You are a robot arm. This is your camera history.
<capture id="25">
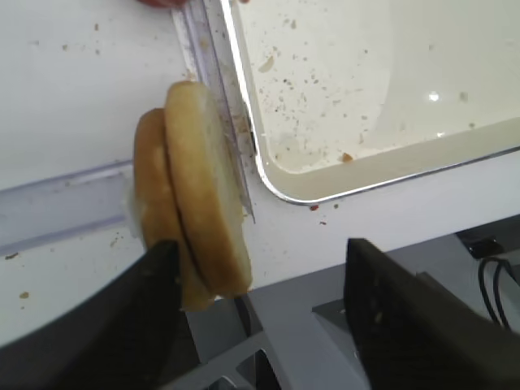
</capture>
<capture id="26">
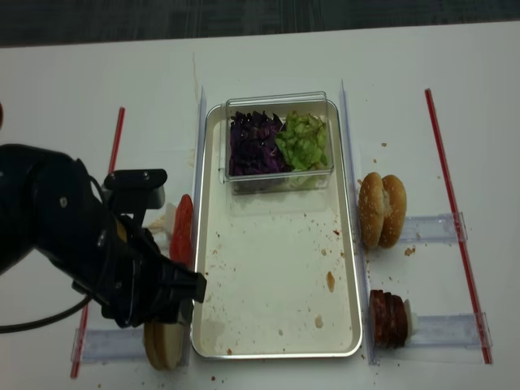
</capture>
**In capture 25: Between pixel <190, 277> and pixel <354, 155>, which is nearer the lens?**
pixel <190, 277>

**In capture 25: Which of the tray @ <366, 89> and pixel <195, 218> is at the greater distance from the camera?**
tray @ <366, 89>

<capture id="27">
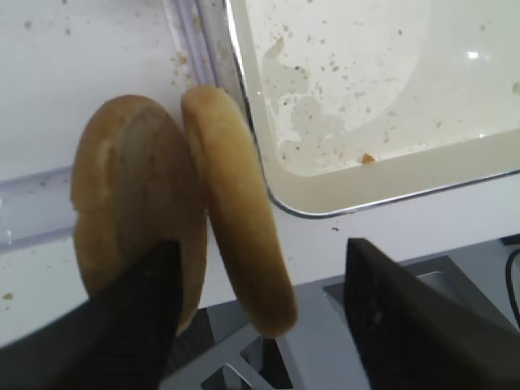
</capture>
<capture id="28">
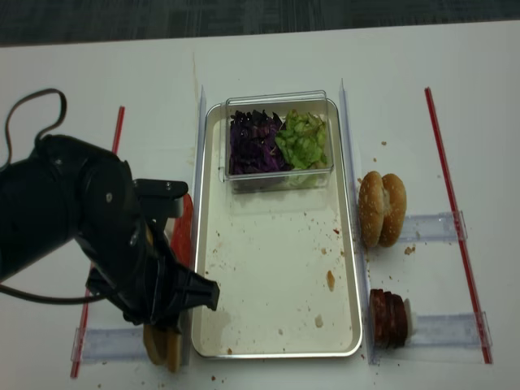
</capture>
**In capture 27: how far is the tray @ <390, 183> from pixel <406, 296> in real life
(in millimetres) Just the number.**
116

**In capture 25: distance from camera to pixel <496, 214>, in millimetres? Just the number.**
276

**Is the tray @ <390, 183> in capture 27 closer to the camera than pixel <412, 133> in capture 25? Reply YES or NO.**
YES.

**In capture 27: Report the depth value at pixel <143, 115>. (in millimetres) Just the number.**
114

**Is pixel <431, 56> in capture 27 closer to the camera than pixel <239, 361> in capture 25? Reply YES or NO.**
YES.

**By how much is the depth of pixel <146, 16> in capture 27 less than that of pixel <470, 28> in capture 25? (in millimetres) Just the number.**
66

